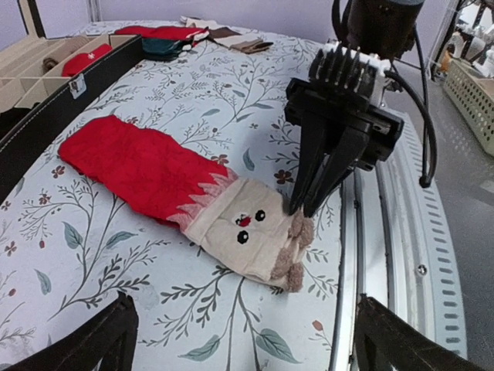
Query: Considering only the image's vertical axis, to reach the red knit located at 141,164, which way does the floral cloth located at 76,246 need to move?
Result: up
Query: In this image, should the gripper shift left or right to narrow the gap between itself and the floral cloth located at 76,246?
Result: left
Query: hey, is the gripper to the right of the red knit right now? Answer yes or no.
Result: yes
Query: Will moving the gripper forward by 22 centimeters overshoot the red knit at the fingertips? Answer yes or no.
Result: yes
